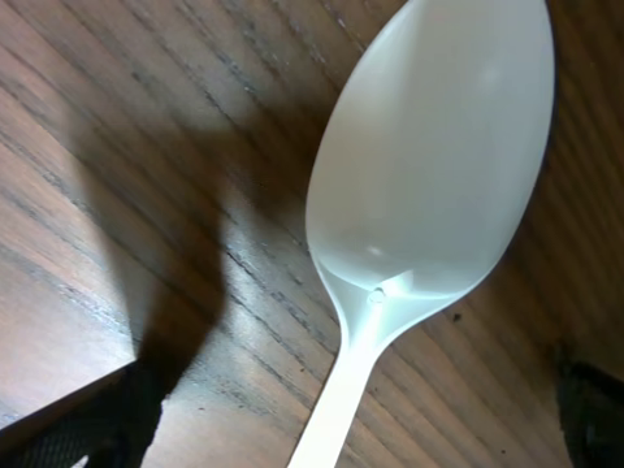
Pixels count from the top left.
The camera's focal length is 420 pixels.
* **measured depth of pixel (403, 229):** 0.079 meters.
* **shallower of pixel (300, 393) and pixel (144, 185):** Pixel (144, 185).
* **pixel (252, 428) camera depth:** 0.107 meters.
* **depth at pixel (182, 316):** 0.092 meters.
